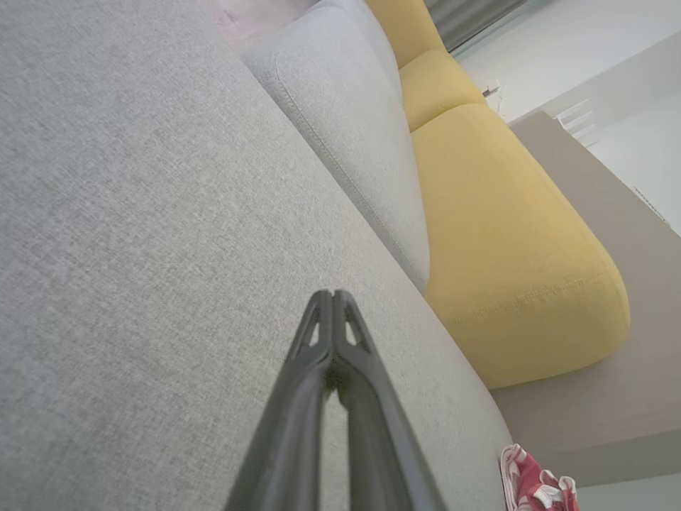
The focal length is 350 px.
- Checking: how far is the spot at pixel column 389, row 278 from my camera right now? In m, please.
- about 0.403 m
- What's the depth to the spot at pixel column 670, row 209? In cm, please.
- about 125.8 cm
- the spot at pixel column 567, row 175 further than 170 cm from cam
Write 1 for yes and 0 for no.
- 0
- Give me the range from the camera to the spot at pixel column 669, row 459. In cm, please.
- about 70.9 cm
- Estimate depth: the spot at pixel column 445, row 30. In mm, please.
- about 3281 mm
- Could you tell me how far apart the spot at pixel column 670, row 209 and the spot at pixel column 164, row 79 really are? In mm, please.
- about 1680 mm
